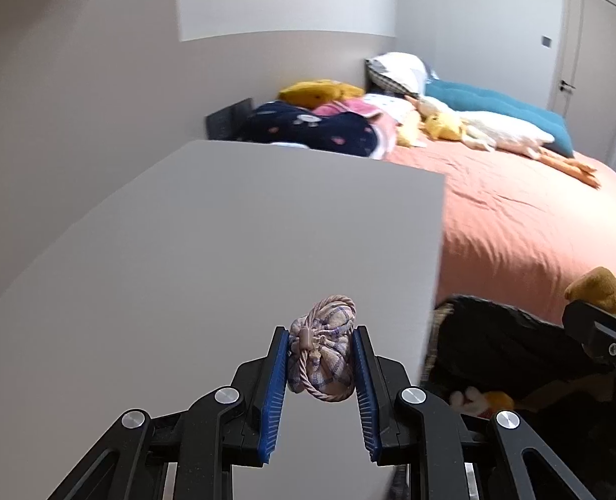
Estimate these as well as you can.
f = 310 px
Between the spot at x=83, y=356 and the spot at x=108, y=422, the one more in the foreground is the spot at x=108, y=422.
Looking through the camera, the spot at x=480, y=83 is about 222.4 centimeters away.
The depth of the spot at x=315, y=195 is 38.8 centimeters.
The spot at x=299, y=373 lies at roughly 10.1 centimeters from the camera.
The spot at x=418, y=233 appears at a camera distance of 32.6 centimeters.
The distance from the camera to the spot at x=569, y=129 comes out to 201.9 centimeters.
